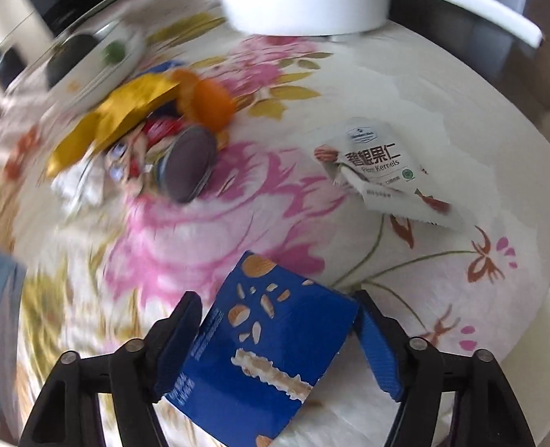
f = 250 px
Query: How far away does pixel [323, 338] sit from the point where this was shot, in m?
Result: Estimated at 0.094 meters.
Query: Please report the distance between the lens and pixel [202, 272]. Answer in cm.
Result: 14.2 centimeters from the camera.
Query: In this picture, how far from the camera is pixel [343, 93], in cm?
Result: It's about 18.3 centimeters away.
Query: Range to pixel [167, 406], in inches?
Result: Approximately 4.5 inches.
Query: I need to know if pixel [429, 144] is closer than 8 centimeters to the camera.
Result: No
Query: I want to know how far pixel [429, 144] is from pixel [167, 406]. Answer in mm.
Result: That's roughly 252 millimeters.
